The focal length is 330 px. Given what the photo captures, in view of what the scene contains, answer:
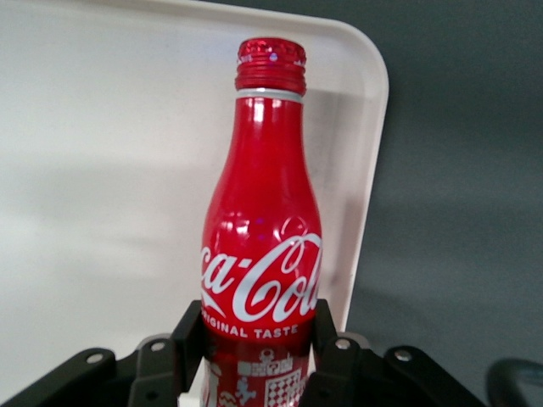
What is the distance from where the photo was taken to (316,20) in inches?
6.98

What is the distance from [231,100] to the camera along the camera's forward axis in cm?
18.8

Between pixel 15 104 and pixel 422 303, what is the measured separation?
0.893ft

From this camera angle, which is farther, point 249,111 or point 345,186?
point 345,186

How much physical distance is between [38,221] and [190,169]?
0.330 ft

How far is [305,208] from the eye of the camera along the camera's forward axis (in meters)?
0.125

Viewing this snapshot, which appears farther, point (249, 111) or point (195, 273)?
point (195, 273)

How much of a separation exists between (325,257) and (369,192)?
0.047 metres

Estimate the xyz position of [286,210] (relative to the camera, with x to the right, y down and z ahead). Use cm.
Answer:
(0.4, 0.2, 12.0)

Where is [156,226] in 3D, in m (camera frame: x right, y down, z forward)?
(-0.072, 0.014, 0.198)

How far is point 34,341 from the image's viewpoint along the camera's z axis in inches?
8.21

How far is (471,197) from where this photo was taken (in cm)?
19.4

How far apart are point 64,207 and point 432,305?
0.768ft

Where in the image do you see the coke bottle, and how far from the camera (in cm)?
(262,237), 11.7 cm

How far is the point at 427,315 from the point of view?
0.665ft

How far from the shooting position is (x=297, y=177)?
125 mm

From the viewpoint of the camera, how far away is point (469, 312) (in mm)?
202
